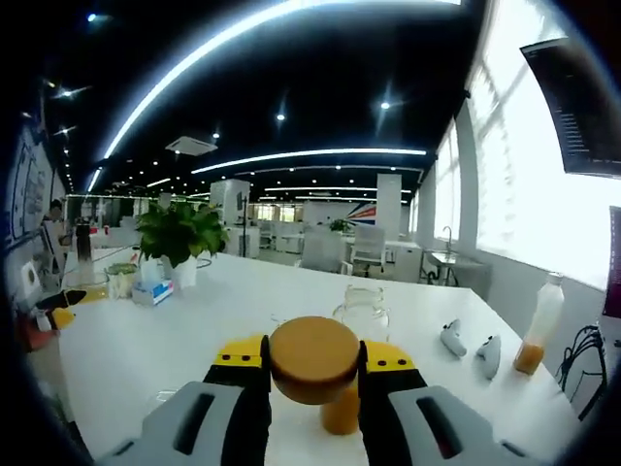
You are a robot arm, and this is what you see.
Input: Nearer to camera: the counter near <242, 321>, or the surface at <179, 344>? Tell me briefly.
Output: The surface at <179, 344> is closer.
Input: Which is farther from the spot the photo was taken from, the surface at <183, 99> or the surface at <384, 177>? Tell me briefly.
Output: That would be the surface at <384, 177>.
Input: What's the distance to the surface at <365, 216> from the camera position in m? Tell me briefly.
Output: 4.62 m.
